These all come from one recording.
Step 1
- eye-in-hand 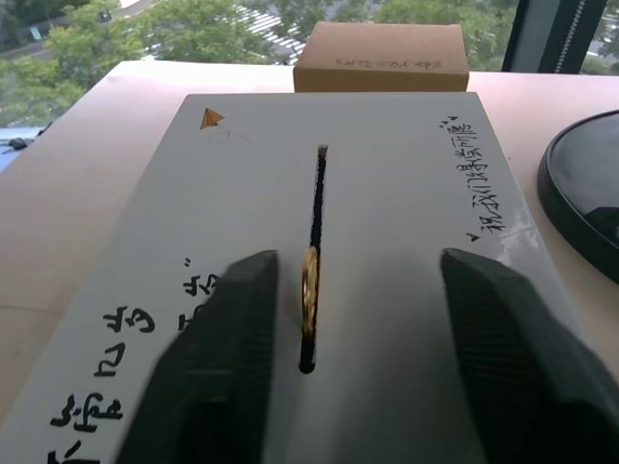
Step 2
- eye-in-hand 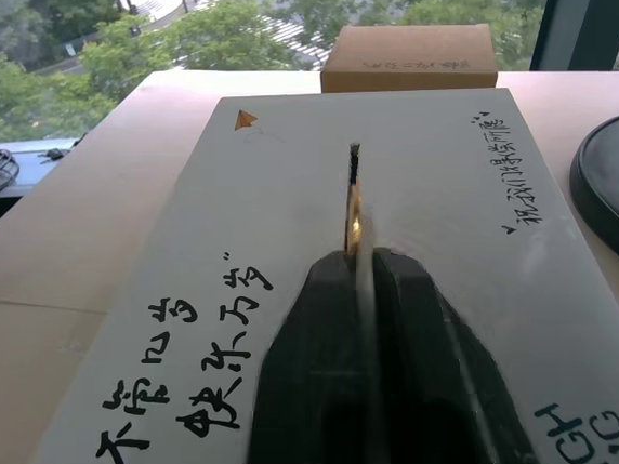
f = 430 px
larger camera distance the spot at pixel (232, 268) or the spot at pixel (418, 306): The spot at pixel (232, 268)
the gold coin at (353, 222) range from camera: 11.3 centimetres
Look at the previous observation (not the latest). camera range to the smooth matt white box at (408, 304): 10.3 centimetres
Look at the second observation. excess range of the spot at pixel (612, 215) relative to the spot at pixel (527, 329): 11.1 centimetres
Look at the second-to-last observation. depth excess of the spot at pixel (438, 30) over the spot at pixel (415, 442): 21.2 centimetres
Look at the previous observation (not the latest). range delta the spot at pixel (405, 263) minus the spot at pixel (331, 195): -2.2 centimetres
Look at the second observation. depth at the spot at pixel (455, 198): 12.1 centimetres
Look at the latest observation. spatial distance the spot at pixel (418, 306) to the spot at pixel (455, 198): 5.9 centimetres
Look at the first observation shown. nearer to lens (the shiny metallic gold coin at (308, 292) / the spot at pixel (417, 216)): The shiny metallic gold coin at (308, 292)
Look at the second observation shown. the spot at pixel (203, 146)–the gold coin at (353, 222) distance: 7.1 centimetres
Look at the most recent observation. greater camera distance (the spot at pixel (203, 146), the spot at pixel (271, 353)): The spot at pixel (203, 146)
